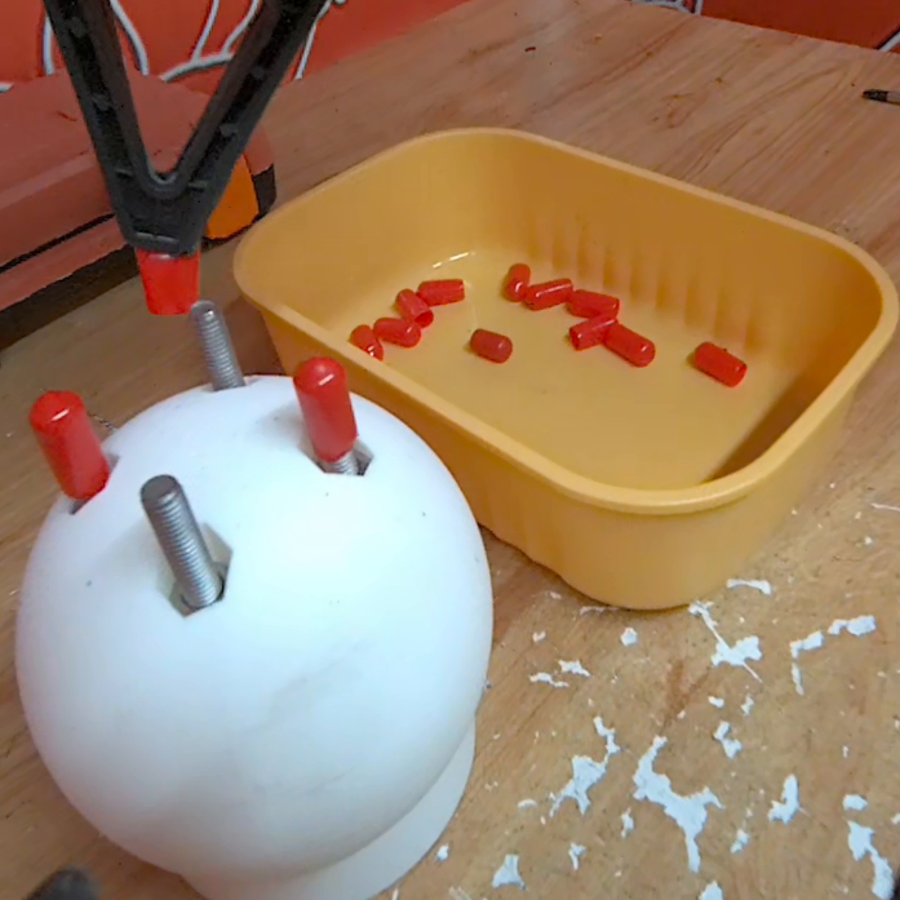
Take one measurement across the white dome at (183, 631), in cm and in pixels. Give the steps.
Actual size ≈ 10.6 cm
Opposite edges: (20, 602), (483, 685)
Apparent size = √((483 − 20)² + (685 − 602)²) = 470 px
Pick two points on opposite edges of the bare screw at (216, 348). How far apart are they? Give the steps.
Actual size ≈ 2.2 cm
Opposite edges: (200, 299), (230, 389)
Apparent size = √((230 − 200)² + (389 − 299)²) = 95 px
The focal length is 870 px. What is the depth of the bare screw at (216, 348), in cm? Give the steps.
Distance = focal length × actual size / apparent size = 870 × 2.2 / 95 = 20.1 cm
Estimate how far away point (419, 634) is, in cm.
19.2
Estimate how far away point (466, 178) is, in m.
0.436
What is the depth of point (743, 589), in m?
0.300
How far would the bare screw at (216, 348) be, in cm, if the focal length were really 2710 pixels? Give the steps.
Distance = focal length × actual size / apparent size = 2710 × 2.2 / 95 = 62.8 cm
